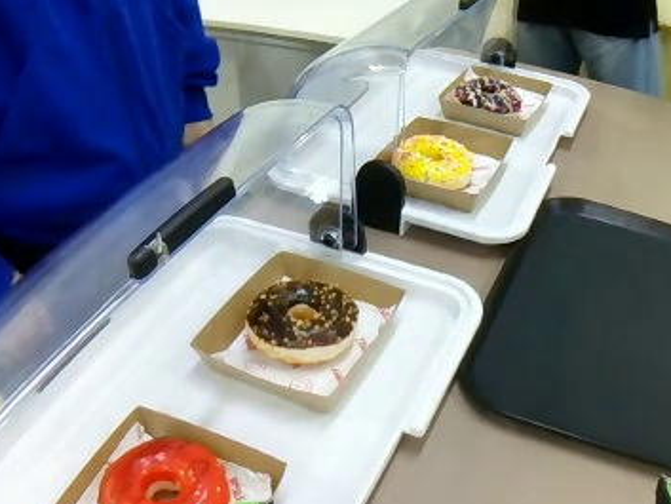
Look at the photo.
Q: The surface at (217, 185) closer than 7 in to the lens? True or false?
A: False.
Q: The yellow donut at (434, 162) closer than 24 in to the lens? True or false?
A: False.
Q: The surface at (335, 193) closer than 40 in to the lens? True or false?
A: True.
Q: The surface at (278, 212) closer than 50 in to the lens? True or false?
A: True.
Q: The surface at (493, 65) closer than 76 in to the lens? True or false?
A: True.
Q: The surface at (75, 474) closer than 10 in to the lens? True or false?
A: False.
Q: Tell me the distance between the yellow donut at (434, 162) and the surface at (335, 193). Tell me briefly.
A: About 6.3 in apart.
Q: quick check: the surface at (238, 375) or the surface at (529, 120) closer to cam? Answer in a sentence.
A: The surface at (238, 375) sits closer.
